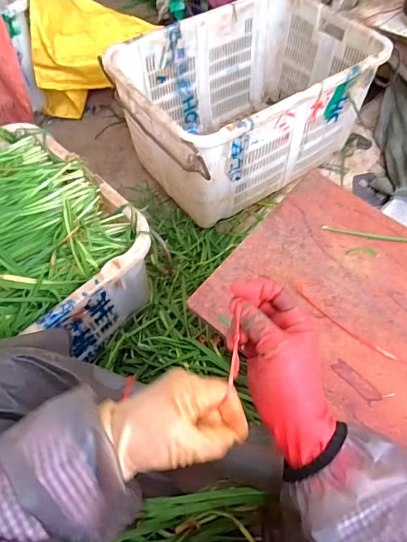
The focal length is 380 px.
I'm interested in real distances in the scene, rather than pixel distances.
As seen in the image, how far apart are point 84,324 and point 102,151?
2.720 feet

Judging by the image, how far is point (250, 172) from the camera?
1047 millimetres

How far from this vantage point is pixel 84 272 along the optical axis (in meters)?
0.655

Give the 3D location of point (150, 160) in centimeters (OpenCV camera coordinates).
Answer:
(-16.2, -33.7, 117.3)

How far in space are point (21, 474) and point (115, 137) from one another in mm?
1274

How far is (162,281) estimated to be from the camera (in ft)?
3.213

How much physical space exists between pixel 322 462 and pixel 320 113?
970 mm

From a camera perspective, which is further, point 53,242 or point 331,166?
point 331,166

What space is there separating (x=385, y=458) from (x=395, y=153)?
48.07 inches

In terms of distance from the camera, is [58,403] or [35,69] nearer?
[58,403]

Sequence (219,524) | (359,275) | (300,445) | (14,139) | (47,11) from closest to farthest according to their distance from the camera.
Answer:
(300,445)
(219,524)
(359,275)
(14,139)
(47,11)

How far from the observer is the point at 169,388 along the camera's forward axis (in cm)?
31.6

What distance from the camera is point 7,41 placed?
42.50 inches

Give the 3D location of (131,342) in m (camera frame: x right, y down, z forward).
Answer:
(-0.143, 0.143, 0.770)

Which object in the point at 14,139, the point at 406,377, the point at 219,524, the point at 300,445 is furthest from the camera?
the point at 14,139

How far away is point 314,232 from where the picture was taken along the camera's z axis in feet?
2.258

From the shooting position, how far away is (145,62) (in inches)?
44.73

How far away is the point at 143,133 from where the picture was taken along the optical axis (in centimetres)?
107.6

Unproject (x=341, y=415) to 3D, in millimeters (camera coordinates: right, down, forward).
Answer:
(198, 208, 544)

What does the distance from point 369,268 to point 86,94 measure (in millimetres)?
1233

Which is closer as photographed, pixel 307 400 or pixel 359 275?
pixel 307 400

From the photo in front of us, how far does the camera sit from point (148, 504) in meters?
0.446

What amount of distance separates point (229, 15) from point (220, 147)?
61.4 cm
